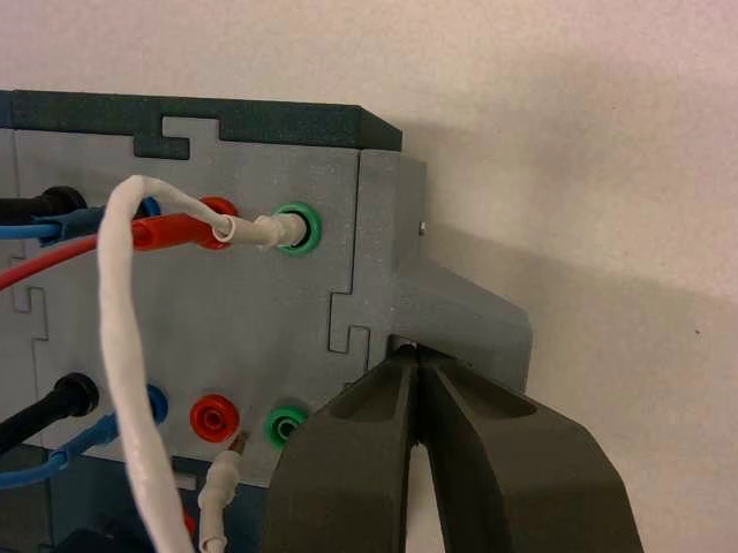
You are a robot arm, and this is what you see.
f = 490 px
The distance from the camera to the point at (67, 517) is 0.159 metres.
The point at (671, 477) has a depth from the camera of 0.143 metres.
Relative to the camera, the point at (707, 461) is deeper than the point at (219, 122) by 0.024 metres.
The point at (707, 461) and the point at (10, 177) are 0.209 metres apart.
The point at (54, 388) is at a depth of 0.139 metres.
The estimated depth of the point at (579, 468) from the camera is 0.072 metres.
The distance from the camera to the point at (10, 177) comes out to 0.131 metres.
